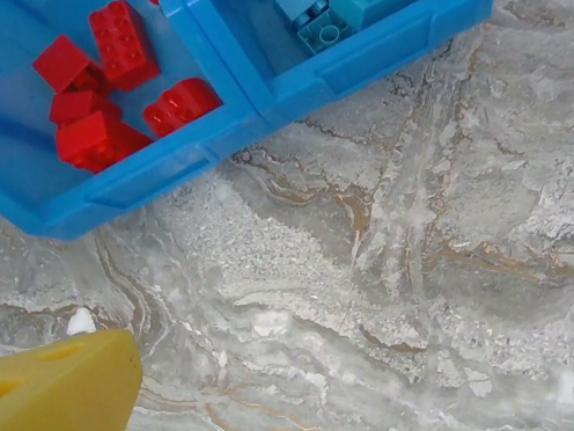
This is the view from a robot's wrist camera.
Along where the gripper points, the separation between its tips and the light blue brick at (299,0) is 25.1 cm.
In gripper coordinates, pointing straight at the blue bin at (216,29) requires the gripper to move up.
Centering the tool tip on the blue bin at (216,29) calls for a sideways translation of 6.9 cm to the left.
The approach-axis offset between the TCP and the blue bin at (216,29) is 16.4 cm.
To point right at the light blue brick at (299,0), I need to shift 3.8 cm to the left and 4.9 cm up.
